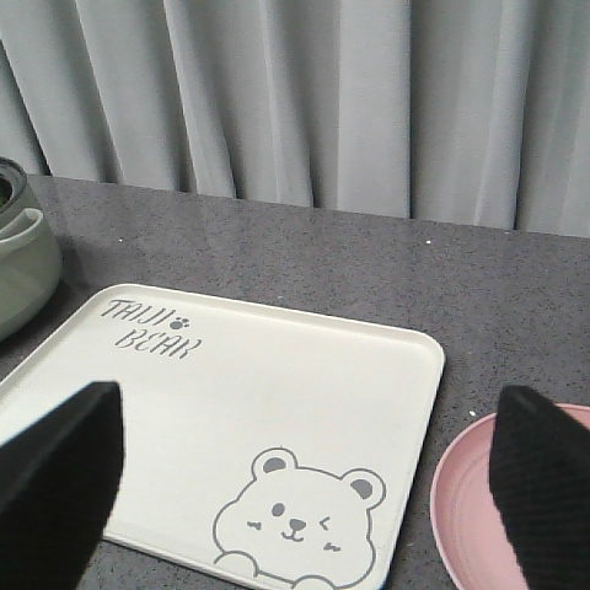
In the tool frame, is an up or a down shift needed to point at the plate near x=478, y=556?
down
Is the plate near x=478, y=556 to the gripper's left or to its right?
right
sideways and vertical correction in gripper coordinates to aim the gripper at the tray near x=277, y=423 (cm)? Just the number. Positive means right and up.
[-2.7, -22.3]
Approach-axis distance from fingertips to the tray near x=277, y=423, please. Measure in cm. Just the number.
32.7
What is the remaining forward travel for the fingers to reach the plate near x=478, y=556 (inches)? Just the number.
8.0
